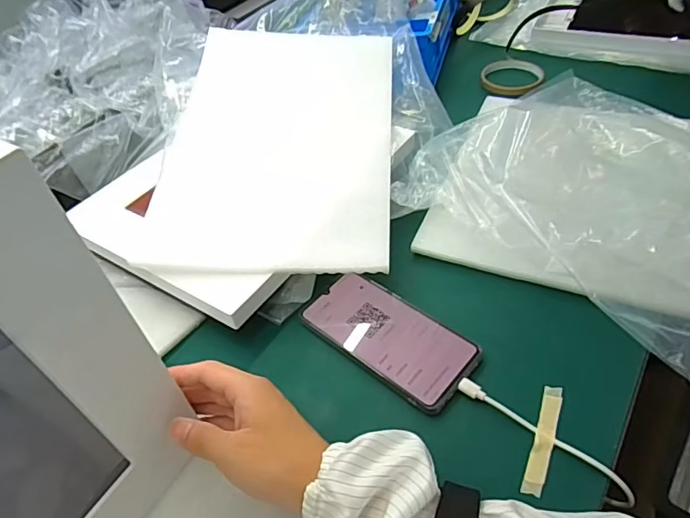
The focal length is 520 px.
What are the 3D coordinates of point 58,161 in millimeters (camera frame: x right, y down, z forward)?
(-310, -105, 562)

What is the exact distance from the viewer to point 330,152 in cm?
53.8

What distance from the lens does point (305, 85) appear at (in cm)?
59.7

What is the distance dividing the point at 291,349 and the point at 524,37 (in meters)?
0.598

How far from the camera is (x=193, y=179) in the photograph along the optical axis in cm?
51.7

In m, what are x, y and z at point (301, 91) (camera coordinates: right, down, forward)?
(-0.050, -0.192, 0.592)

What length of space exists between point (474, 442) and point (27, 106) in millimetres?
612

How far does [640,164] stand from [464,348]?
29.8cm

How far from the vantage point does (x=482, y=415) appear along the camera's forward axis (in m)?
0.382

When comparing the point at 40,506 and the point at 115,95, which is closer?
the point at 40,506

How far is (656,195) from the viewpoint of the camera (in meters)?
0.493

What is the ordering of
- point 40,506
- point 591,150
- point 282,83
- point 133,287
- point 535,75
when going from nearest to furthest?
1. point 40,506
2. point 133,287
3. point 591,150
4. point 282,83
5. point 535,75

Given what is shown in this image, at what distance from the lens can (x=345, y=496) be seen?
0.272m

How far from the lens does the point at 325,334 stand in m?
0.443

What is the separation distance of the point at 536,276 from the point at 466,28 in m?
0.564

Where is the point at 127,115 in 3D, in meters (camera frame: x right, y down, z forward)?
(-0.247, -0.163, 0.589)

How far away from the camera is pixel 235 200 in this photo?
0.502 meters

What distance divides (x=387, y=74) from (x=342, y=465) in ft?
1.509

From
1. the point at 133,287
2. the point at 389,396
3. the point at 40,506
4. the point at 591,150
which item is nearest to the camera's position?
the point at 40,506

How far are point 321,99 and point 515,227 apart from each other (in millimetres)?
269

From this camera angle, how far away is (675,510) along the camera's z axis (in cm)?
58.4

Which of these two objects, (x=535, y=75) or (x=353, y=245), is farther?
(x=535, y=75)

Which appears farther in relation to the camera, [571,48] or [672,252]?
[571,48]
